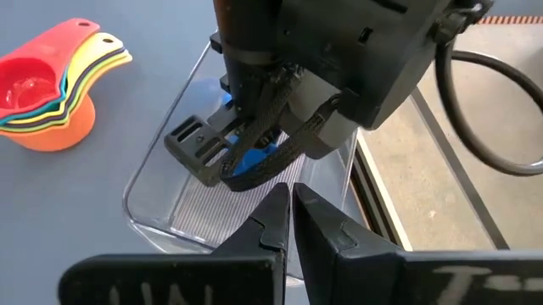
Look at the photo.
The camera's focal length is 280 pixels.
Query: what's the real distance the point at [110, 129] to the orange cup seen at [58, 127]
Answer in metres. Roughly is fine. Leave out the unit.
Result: 0.06
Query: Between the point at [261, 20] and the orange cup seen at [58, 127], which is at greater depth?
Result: orange cup seen at [58, 127]
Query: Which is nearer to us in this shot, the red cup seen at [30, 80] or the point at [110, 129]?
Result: red cup seen at [30, 80]
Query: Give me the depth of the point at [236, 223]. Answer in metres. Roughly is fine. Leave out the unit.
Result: 0.27
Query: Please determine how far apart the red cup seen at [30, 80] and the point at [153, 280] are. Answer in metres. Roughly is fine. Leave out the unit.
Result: 0.31
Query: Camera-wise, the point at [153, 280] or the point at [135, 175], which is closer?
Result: point at [153, 280]
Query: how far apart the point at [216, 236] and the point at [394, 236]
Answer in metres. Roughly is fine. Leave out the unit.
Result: 0.19
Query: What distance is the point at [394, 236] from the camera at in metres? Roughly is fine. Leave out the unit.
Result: 0.30
